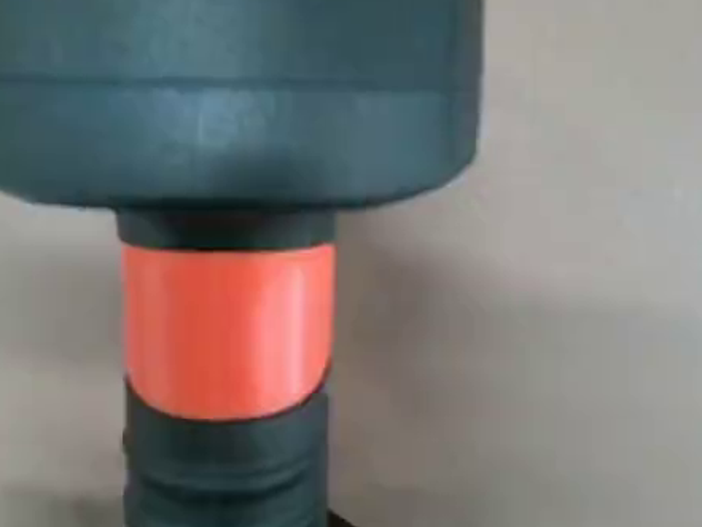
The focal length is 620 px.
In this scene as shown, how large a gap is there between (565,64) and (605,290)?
0.06 meters

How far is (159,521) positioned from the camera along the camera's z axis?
82 mm

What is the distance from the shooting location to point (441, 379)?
0.536 feet

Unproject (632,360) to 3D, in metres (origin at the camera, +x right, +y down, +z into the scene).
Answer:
(0.074, 0.026, 0.169)

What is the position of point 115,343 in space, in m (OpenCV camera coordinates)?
(-0.061, 0.021, 0.154)

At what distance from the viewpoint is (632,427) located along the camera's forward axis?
17.1 centimetres

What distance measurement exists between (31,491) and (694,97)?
20.0 centimetres

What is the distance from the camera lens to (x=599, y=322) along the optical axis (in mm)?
166

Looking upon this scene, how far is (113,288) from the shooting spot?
153 mm

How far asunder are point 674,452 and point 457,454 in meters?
0.06

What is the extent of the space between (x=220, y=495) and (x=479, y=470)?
0.10 meters

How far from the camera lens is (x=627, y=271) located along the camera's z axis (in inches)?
6.53

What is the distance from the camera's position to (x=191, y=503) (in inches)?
3.18

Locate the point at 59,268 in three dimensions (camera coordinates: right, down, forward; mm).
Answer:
(-74, 1, 151)

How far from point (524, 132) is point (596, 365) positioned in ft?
0.21

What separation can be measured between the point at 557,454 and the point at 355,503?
5.6 cm

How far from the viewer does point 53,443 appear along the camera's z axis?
155mm

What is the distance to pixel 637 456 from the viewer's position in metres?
0.17
